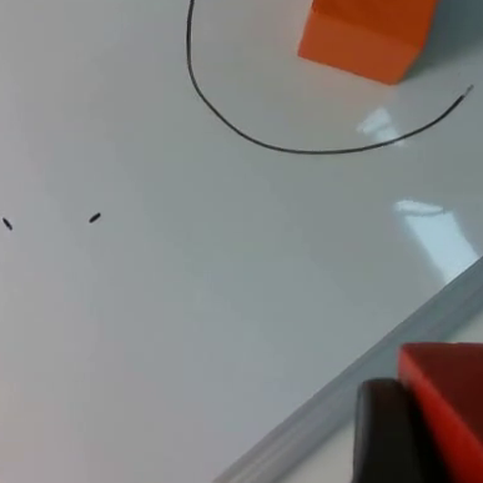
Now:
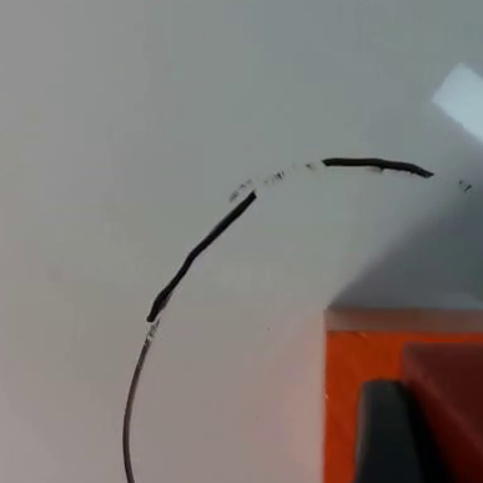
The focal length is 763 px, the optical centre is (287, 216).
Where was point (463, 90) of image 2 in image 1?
out of view
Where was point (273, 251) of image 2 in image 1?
out of view
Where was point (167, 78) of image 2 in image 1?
out of view
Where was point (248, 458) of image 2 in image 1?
[260, 28]
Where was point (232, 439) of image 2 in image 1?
[253, 15]
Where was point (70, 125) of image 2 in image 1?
out of view
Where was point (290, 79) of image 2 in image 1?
out of view
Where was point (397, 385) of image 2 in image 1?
on the gripper
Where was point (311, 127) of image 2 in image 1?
out of view
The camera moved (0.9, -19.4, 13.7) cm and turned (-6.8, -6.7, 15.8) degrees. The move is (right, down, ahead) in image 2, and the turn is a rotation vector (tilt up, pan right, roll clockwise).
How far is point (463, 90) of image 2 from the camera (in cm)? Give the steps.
Same point in image 1: out of view, so can't triangulate
Depth by eye ≈ 20.8 cm
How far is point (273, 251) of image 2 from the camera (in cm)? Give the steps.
Same point in image 1: out of view, so can't triangulate
Depth by eye ≈ 21.0 cm
